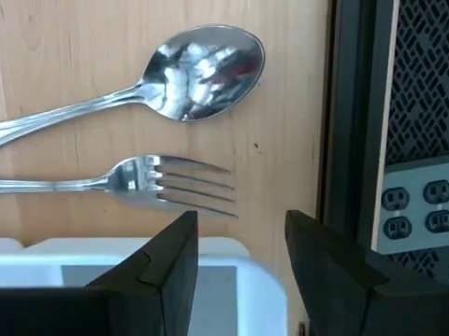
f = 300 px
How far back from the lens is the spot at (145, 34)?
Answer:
5.4 in
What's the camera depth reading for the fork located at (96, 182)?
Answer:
5.8 in
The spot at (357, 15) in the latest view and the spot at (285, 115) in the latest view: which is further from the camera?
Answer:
the spot at (285, 115) in the latest view
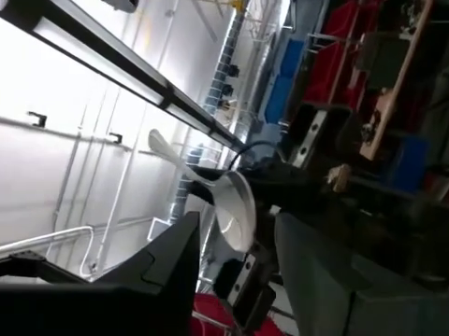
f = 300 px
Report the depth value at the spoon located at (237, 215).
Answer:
7.8 in
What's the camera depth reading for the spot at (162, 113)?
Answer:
134.5 in
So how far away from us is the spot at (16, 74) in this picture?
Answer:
69.0 in
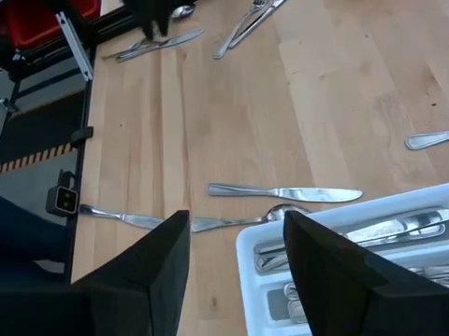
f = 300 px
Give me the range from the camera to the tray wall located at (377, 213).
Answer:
14.3 in
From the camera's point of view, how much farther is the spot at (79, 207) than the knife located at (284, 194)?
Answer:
4.8 in
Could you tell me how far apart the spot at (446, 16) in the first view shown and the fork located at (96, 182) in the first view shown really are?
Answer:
18.1 in
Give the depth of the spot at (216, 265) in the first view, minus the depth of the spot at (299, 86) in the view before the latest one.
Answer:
-123.4 in
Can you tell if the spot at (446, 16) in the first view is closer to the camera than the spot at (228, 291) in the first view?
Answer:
no
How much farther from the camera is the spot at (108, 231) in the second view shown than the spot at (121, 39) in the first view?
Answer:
115.5 in
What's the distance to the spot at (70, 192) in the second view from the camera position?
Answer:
99.8 in
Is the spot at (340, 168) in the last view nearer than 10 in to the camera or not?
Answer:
no
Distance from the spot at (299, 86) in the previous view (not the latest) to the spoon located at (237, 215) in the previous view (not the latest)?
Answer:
128.5 in
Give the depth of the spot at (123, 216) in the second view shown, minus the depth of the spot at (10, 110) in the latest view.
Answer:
42.6 in
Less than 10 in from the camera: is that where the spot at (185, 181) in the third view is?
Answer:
no
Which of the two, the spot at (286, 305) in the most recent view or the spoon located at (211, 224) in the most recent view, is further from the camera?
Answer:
the spoon located at (211, 224) in the most recent view
